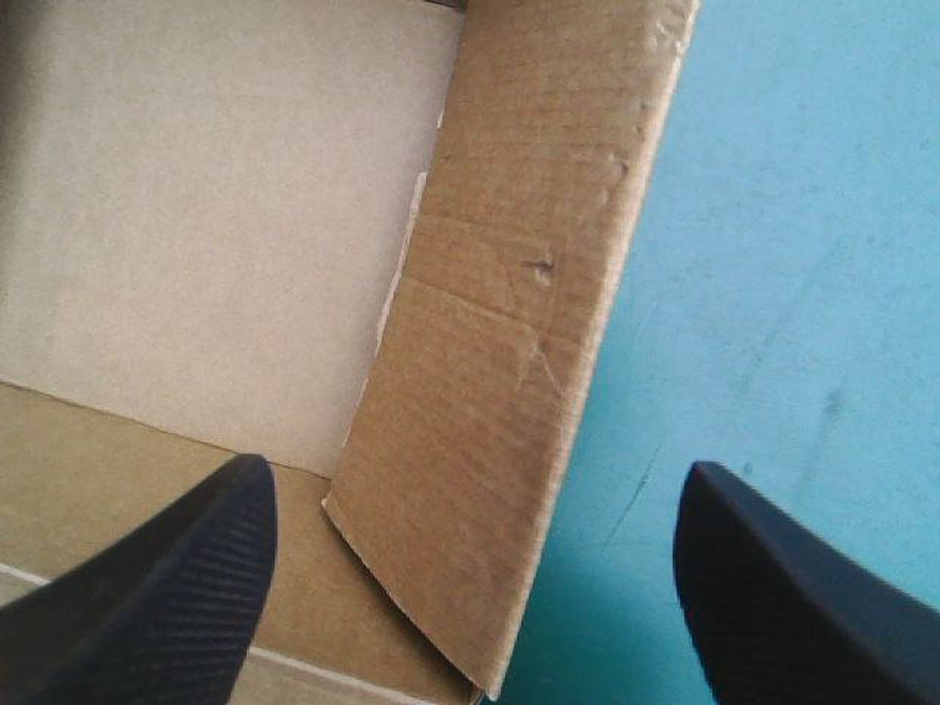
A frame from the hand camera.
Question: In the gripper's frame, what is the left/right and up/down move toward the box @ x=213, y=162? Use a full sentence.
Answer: The lateral and vertical move bringing the gripper in line with the box @ x=213, y=162 is 9.5 centimeters to the left and 3.3 centimeters up.

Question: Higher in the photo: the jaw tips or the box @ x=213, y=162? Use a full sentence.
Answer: In the photo, the box @ x=213, y=162 appears higher than the jaw tips.

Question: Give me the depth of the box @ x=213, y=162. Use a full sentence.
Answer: The distance from the camera to the box @ x=213, y=162 comes out to 26.6 centimeters.

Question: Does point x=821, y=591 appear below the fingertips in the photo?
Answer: Yes.

